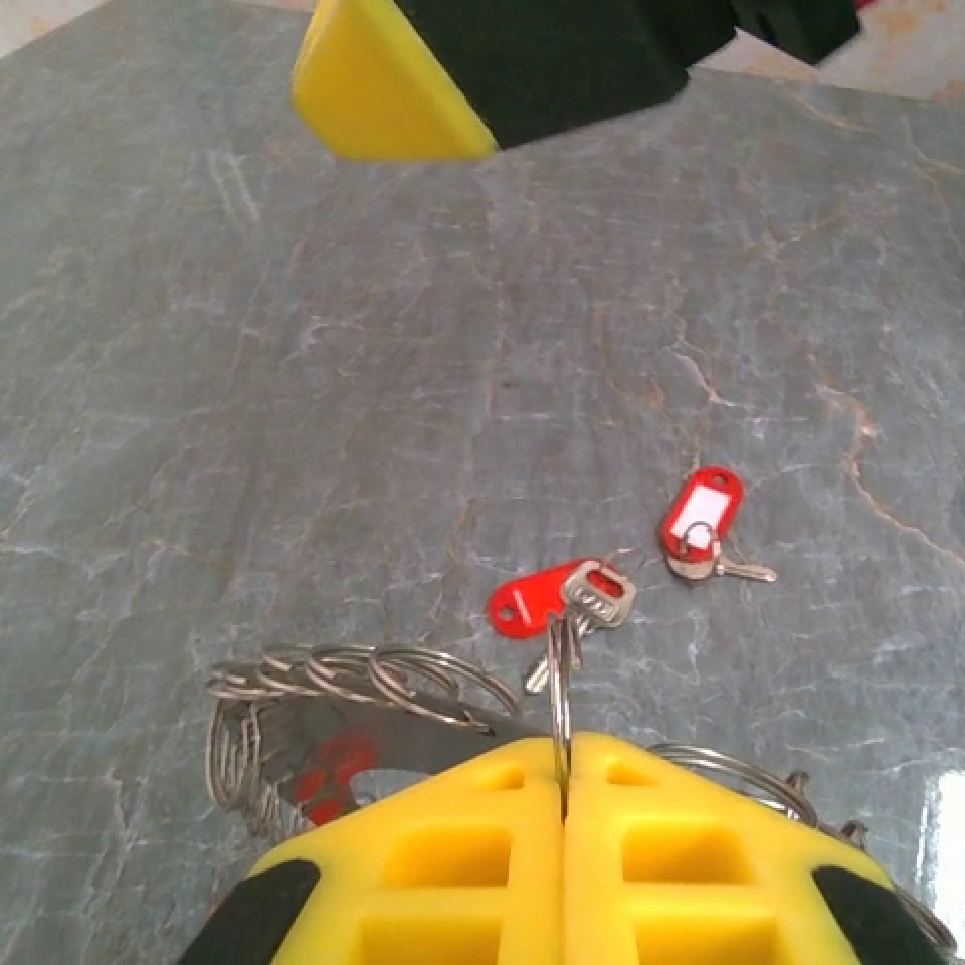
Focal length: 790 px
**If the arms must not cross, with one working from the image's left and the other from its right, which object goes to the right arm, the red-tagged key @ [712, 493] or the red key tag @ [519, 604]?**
the red-tagged key

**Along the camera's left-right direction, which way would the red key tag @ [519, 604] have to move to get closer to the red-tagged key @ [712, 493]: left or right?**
right

